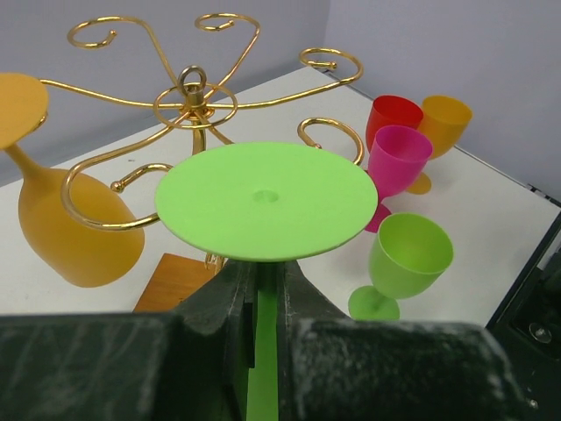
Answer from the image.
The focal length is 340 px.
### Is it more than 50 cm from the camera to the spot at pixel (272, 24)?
yes

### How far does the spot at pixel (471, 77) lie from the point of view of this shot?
74.4 cm

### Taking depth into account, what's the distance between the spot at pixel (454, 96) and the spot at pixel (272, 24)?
46.5 cm

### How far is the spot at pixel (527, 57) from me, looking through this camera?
65.6 cm

